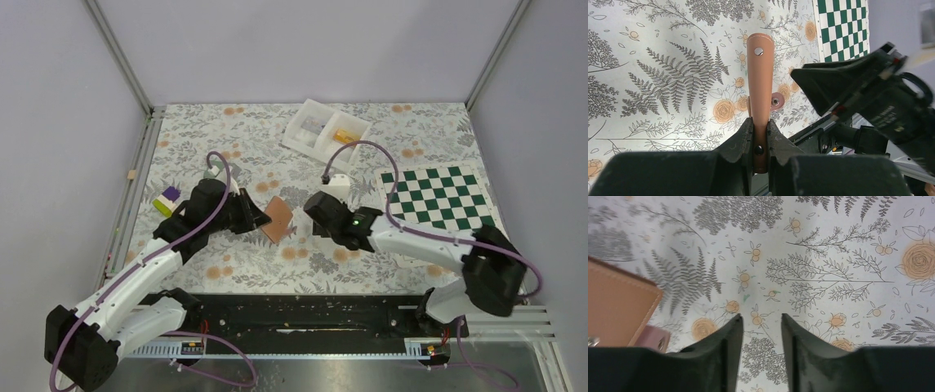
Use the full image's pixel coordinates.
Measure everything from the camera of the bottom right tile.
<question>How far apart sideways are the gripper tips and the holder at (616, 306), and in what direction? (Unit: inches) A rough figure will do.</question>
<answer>It comes to 4 inches to the left.</answer>
